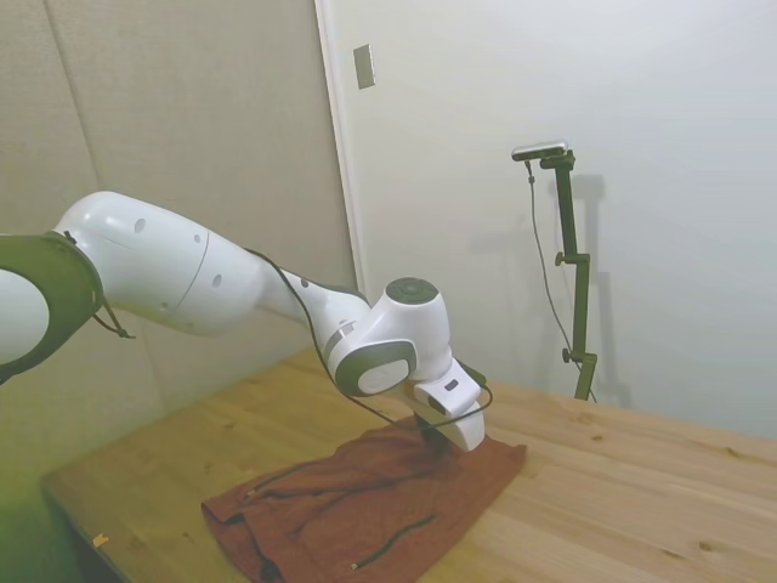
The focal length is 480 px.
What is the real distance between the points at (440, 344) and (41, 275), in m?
0.444
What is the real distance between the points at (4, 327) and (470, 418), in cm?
53.3
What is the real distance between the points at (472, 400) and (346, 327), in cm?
20.4
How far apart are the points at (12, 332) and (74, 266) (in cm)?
6.7
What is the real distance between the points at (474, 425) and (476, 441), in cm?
3.0
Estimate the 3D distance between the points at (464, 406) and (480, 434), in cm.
6.3
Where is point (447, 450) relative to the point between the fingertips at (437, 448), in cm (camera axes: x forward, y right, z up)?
-2.2, 1.4, 0.5
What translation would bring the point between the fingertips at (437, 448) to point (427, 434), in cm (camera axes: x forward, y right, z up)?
-1.7, -1.8, 3.0
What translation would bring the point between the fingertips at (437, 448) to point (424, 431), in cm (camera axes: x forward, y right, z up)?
-2.0, -2.4, 3.5
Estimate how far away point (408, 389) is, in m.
0.689
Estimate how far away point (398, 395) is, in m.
0.794
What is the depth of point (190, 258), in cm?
44.8
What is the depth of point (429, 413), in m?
0.736
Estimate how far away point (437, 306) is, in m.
0.619
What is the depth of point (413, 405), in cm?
76.7
